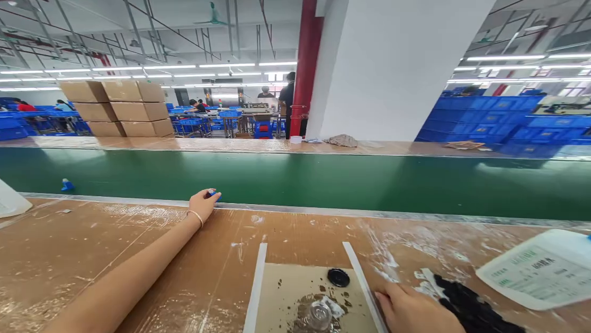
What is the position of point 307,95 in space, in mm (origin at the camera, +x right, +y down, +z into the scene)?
(111, -983, 1917)

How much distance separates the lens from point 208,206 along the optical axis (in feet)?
1.247

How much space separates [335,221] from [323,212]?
0.052 meters

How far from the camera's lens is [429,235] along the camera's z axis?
1.456 ft

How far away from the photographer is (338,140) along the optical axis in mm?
1305

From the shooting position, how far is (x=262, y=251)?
326mm

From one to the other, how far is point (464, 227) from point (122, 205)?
3.093 feet

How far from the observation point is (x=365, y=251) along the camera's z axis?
0.365 meters

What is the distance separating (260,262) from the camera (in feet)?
0.991

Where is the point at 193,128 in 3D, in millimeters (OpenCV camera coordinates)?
(-2691, -1334, 4172)

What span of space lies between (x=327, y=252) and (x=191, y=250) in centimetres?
28.4

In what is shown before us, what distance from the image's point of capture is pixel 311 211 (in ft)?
1.602

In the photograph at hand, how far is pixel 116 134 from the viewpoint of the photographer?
4.958 ft

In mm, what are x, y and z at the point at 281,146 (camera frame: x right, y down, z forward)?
(-105, -182, 1209)

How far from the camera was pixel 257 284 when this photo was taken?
0.260 metres

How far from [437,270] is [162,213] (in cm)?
64.0
